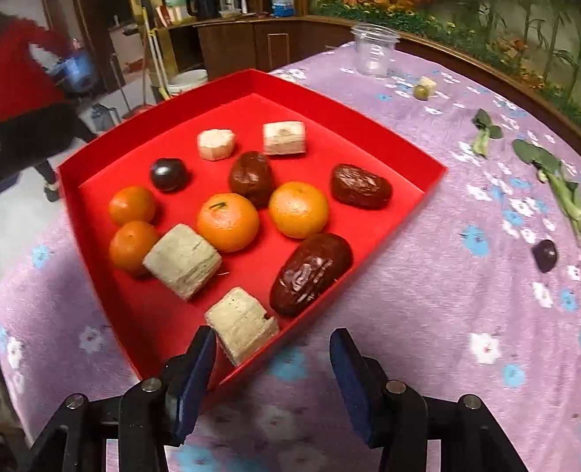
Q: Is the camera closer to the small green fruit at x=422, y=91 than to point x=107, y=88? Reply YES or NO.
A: YES.
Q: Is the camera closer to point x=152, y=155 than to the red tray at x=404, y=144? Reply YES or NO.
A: NO.
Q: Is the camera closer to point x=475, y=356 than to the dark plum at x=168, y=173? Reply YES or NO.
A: YES.
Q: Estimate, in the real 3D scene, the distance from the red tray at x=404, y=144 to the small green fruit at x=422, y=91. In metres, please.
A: 0.221 m.
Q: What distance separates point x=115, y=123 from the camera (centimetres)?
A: 159.6 cm.
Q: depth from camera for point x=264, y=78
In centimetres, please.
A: 26.8 cm.
